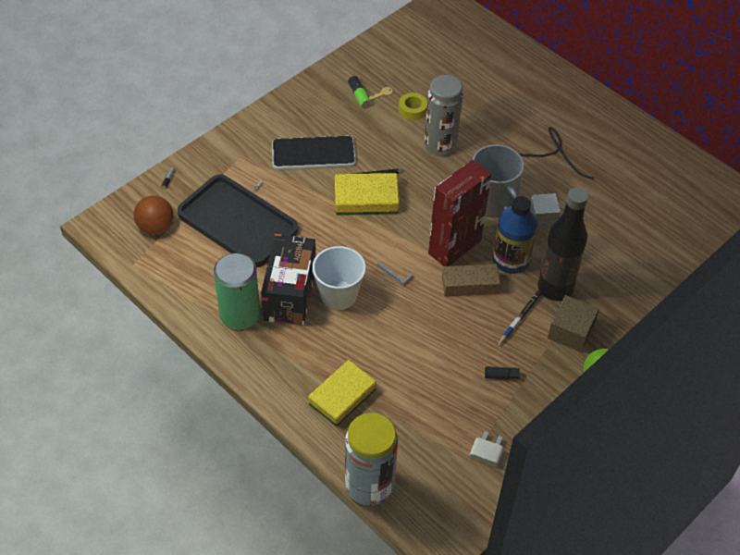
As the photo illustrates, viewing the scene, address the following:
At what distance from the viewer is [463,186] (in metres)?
1.872

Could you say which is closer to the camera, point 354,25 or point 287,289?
point 287,289

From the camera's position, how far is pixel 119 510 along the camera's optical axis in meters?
2.652

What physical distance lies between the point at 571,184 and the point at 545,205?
115 mm

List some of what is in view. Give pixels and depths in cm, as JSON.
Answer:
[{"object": "pencil", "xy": [521, 315], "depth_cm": 192.4}, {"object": "bottle", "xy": [564, 249], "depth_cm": 184.8}]

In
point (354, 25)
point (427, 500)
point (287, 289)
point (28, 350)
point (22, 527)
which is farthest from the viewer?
point (354, 25)

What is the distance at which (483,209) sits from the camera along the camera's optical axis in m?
1.953

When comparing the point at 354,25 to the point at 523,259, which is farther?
the point at 354,25

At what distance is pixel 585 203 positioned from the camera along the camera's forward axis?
5.863 feet

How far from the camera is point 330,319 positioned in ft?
6.306

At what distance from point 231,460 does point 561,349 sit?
1.088 meters

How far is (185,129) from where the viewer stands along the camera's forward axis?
3364 millimetres

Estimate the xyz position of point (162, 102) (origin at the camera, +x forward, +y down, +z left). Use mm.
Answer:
(3429, -506, 600)

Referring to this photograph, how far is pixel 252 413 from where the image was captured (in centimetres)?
183.6

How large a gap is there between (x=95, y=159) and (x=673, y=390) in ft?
6.954

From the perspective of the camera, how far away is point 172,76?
11.466 ft

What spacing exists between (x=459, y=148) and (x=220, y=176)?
43.5 centimetres

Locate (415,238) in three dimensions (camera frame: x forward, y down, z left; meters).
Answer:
(2.029, -0.067, -0.078)
